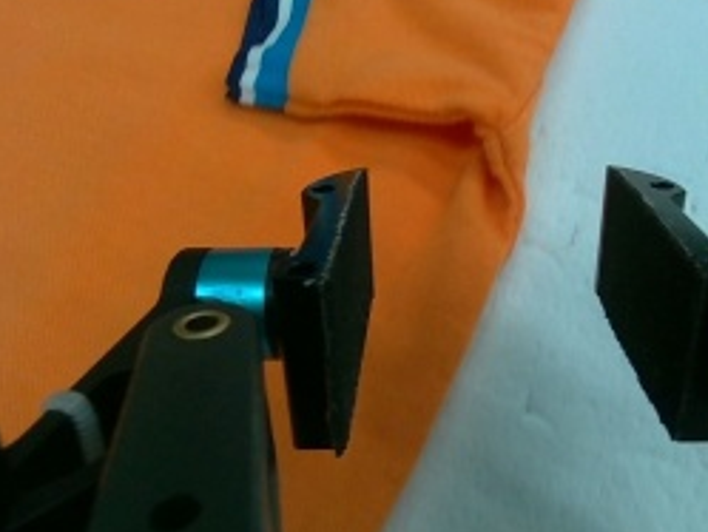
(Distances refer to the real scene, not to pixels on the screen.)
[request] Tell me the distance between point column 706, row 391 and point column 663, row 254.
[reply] Roughly 1.9 centimetres
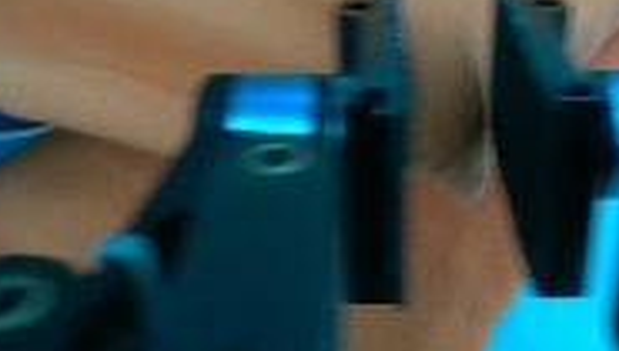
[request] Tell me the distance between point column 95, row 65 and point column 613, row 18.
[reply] Roughly 11.6 centimetres
